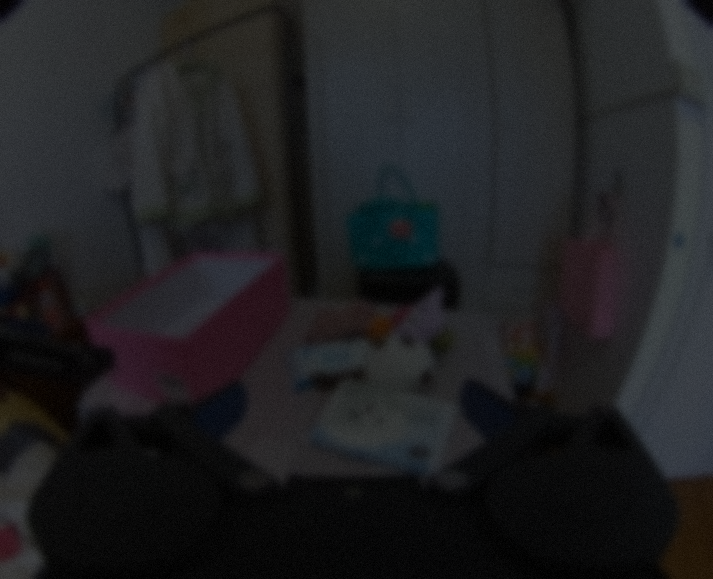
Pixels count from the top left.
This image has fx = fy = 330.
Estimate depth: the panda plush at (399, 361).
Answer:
37.2 cm from the camera.
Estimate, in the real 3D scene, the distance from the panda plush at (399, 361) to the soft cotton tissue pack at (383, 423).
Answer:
Around 7.6 cm.
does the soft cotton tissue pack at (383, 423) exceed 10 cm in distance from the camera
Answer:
yep
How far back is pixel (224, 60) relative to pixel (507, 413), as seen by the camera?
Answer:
Pixel (224, 60) sits 104.1 cm further back.
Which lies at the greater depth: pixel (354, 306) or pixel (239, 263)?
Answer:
Pixel (239, 263), it's more distant.
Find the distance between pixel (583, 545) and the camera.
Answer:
Close to 3.1 cm.
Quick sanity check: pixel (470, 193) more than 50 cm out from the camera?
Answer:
yep
